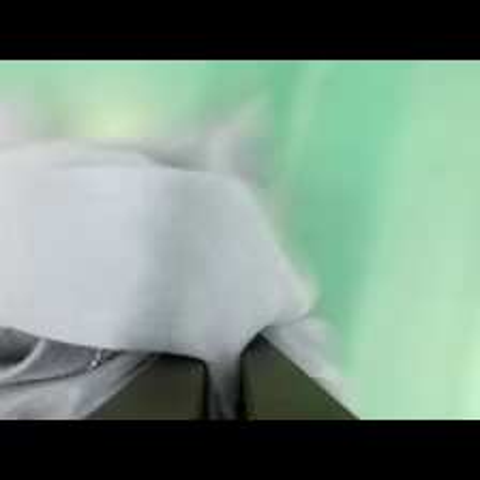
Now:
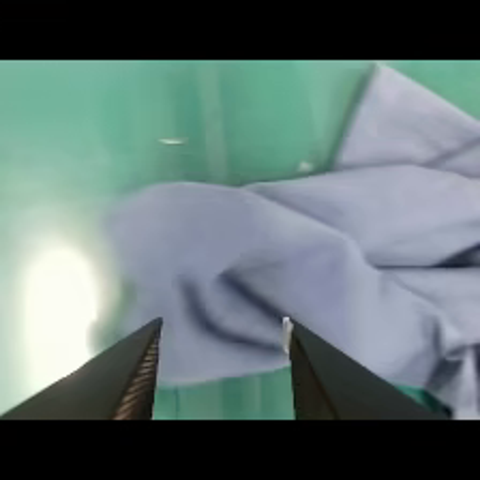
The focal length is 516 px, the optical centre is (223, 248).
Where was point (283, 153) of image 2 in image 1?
out of view
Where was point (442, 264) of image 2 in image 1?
out of view
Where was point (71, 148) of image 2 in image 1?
out of view
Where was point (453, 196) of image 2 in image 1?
out of view
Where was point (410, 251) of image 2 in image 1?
out of view
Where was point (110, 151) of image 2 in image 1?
out of view
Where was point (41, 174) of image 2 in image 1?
out of view
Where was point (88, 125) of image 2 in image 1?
out of view
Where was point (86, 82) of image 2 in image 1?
out of view
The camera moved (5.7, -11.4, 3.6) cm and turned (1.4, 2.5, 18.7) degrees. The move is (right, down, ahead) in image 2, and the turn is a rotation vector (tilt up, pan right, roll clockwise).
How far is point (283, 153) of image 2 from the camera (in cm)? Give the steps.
Same point in image 1: out of view, so can't triangulate
Estimated depth ≈ 31.3 cm
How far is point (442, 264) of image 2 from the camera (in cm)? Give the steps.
Same point in image 1: out of view, so can't triangulate
Estimated depth ≈ 31.9 cm
